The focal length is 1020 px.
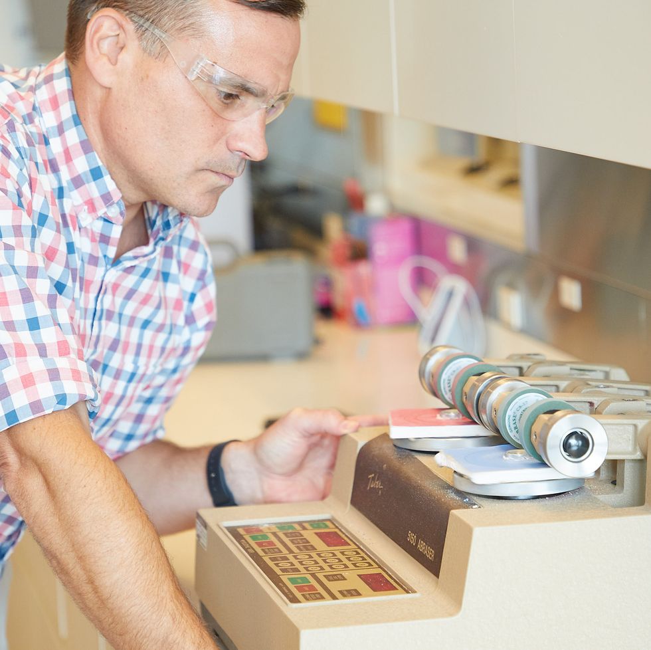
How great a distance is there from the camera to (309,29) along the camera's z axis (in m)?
1.71

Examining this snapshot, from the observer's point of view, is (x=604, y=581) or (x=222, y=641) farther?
(x=222, y=641)

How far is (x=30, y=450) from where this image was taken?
3.15 feet

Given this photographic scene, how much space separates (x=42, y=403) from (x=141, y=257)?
0.40 meters

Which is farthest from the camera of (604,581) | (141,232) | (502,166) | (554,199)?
(502,166)

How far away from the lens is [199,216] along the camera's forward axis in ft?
4.03

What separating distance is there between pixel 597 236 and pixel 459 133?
1.19 meters

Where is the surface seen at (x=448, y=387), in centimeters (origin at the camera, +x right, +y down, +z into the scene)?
(14, 7, 113)

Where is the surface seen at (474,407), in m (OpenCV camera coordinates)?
(0.15, 0.08, 1.03)

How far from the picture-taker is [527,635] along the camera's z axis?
875 millimetres

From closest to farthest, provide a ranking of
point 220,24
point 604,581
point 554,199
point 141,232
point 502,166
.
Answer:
point 604,581
point 220,24
point 141,232
point 554,199
point 502,166

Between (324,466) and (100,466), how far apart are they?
1.62 ft

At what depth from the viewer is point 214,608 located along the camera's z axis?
116cm

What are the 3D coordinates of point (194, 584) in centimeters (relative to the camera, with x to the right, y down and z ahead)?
(-16, 32, 127)

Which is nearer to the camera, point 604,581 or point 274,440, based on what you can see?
point 604,581

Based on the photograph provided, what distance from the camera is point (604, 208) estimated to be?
1.84 meters

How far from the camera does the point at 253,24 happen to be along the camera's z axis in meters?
1.10

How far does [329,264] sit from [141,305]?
2.24 meters

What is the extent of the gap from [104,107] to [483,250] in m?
1.57

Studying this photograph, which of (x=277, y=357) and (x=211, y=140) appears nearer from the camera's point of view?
(x=211, y=140)

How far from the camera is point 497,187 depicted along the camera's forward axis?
8.67 ft

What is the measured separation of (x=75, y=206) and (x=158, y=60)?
0.20m

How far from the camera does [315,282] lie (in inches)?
136
